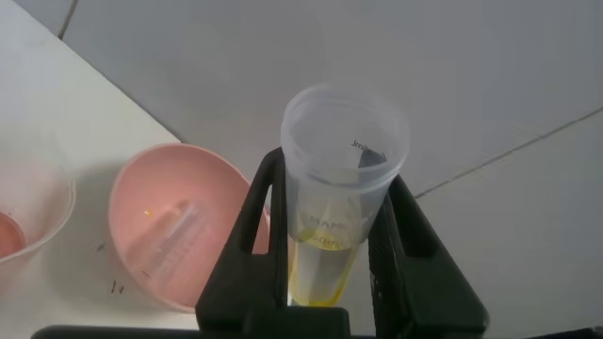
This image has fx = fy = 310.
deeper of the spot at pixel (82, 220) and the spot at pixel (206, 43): the spot at pixel (206, 43)
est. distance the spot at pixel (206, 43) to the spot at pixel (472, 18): 242 mm
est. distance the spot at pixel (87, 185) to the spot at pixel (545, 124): 440 mm
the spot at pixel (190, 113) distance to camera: 352 mm
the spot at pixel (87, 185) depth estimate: 274 mm
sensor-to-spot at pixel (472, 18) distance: 255 mm
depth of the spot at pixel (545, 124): 299 mm
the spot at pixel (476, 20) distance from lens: 255 mm
